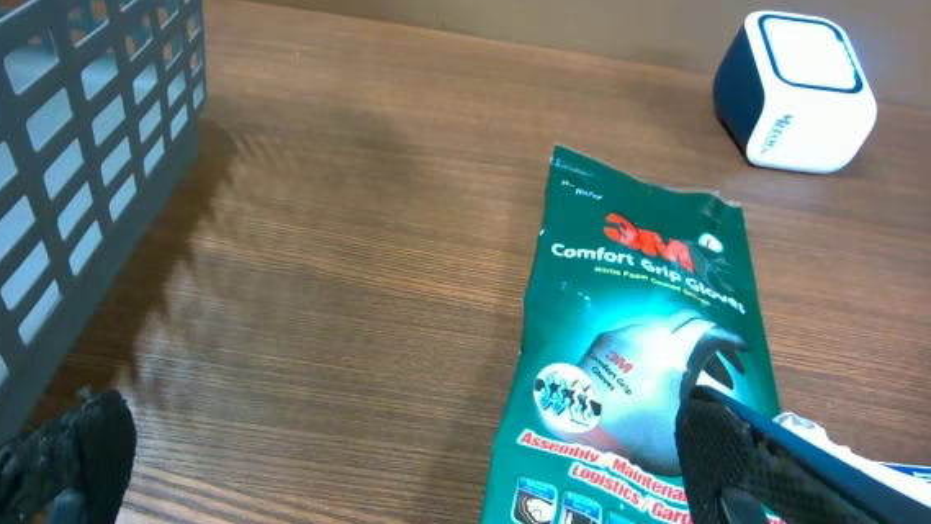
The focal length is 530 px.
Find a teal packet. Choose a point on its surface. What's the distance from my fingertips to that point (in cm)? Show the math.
Where the fingertips would meet: at (403, 418), depth ~ 9.5 cm
Teal packet: at (642, 311), depth ~ 27.8 cm
Ahead = object depth - fingertip depth = 27.8 - 9.5 = 18.3 cm
Right of the fingertips ~ 12.4 cm
Down from the fingertips ~ 0.9 cm
Distance = sqrt(ahead**2 + right**2 + down**2) = sqrt(18.3**2 + 12.4**2 + 0.9**2) = 22.1 cm
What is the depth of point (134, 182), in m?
0.28
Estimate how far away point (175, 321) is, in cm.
27.7
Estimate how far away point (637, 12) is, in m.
0.54
